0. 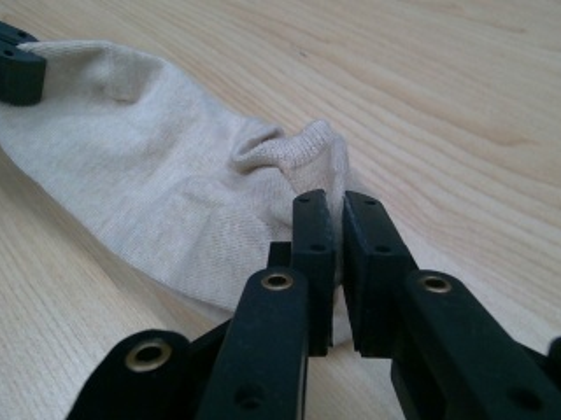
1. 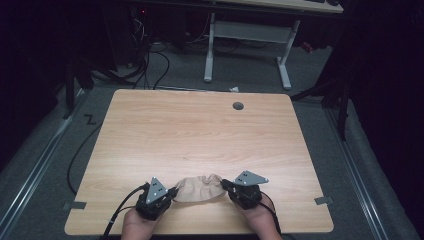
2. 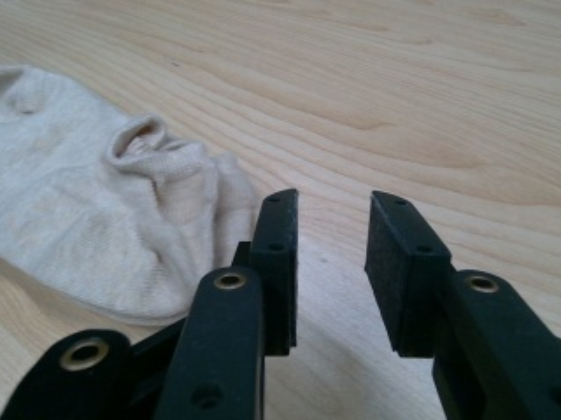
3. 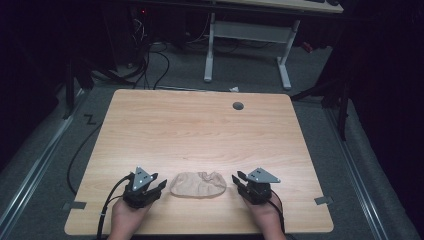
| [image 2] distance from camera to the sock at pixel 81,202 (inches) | 6.2 |
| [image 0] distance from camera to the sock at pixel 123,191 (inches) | 6.0 |
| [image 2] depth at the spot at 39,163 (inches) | 6.9 |
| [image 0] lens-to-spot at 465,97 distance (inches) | 8.0 |
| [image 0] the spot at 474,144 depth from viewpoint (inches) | 7.2 |
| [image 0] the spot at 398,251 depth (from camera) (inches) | 2.9 |
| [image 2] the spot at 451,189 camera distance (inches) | 6.5 |
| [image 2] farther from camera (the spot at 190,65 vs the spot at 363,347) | spot at 190,65 |
